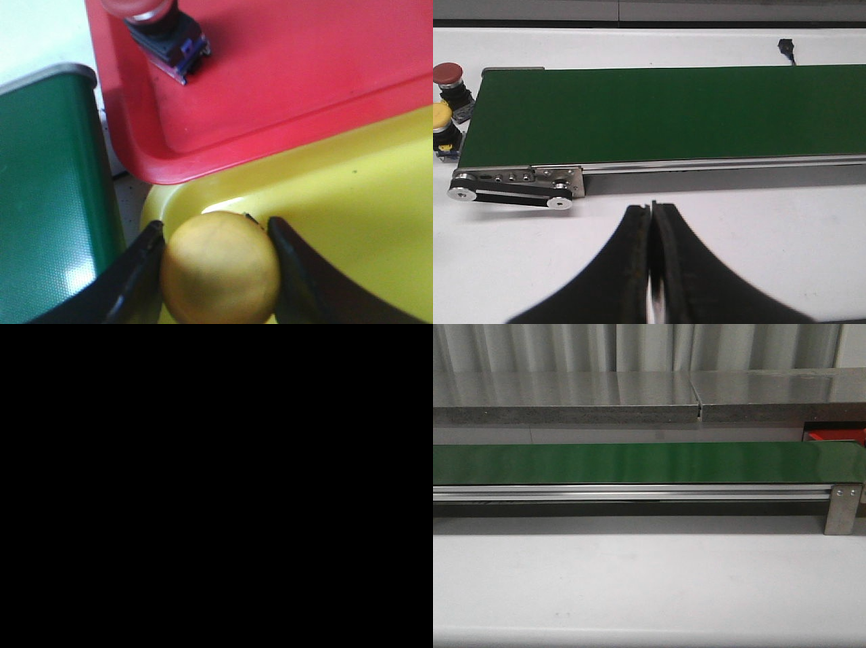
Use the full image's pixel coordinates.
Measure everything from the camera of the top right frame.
<question>In this picture, how far from the camera is the white table at (779,234) in cm? Digits only.</question>
<answer>42.9</answer>
<question>In this picture, how far from the camera is pixel (615,298) in cm? Digits only.</question>
<answer>6.7</answer>
<question>In this picture, how far from the camera is pixel (517,254) in cm? Digits only.</question>
<answer>40.0</answer>
